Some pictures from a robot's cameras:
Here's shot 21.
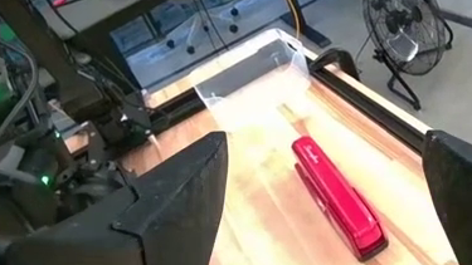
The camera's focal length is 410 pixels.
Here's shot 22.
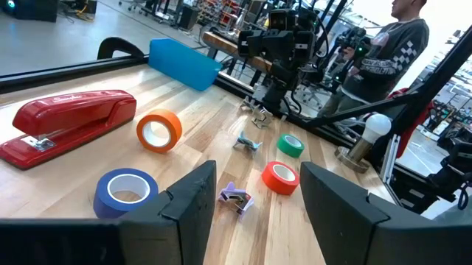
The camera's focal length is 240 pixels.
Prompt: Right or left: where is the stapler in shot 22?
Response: left

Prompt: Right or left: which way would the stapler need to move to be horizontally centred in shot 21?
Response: left

